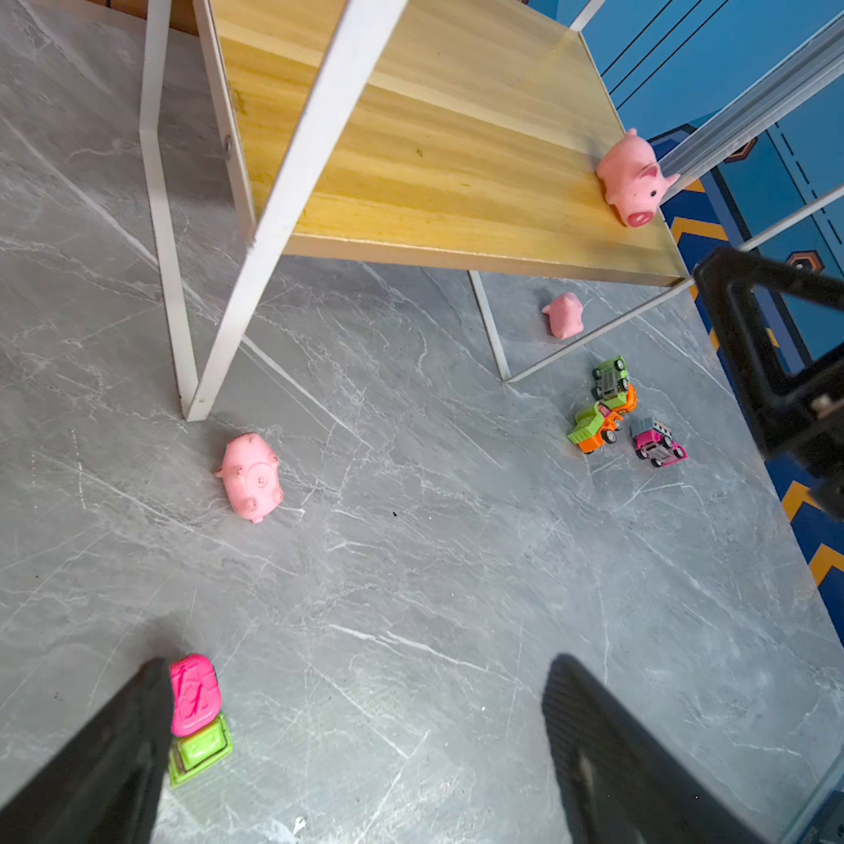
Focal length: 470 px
### The pink pig seen at (631, 177) — real length? Use cm.
Approx. 4.1 cm

### Depth to the pink pig seen at (631, 177), please. Use cm.
Approx. 26.7 cm

